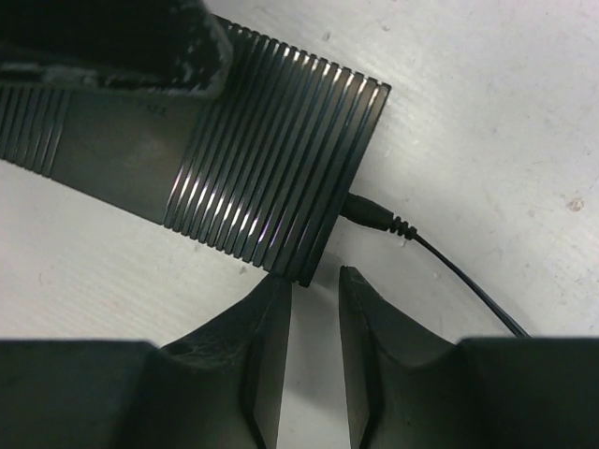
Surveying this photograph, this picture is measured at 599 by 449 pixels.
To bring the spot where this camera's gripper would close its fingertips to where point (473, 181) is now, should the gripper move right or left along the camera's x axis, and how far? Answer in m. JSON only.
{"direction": "right", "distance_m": 0.056}

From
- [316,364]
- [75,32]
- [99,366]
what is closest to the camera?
[99,366]

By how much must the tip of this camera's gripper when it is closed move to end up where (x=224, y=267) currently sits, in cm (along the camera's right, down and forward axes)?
(-3.4, -0.2, 0.7)

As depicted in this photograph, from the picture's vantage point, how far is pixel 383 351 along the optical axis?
0.070 m

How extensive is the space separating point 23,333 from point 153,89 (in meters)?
0.147

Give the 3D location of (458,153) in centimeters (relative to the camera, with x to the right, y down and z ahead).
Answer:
(5.6, -2.5, 13.9)

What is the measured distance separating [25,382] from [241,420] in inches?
1.40

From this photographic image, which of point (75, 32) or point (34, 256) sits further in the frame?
point (34, 256)

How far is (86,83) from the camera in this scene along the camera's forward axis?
7.2 cm

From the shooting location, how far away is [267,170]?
12.3 cm

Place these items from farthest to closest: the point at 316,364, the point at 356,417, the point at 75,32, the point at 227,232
the point at 316,364 → the point at 227,232 → the point at 356,417 → the point at 75,32

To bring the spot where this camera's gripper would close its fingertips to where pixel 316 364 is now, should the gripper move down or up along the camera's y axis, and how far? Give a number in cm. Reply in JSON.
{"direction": "down", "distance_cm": 3.6}

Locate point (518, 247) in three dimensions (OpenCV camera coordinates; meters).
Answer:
(0.079, 0.008, 0.141)

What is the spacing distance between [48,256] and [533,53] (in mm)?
194

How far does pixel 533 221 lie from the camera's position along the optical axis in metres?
0.139

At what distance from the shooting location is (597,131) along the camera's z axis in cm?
13.2

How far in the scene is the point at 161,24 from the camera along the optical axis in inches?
2.80

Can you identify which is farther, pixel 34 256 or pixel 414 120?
pixel 34 256

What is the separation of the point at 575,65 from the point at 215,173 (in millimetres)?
124

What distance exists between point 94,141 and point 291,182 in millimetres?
63

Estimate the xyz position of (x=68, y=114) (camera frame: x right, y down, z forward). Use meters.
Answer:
(-0.071, -0.034, 0.128)

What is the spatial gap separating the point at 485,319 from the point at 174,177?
0.120 metres

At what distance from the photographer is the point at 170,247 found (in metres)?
0.158

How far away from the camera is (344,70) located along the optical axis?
11.8 centimetres

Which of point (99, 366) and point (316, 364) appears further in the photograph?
point (316, 364)

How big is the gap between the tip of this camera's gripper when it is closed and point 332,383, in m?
0.046

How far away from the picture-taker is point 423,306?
0.149 meters
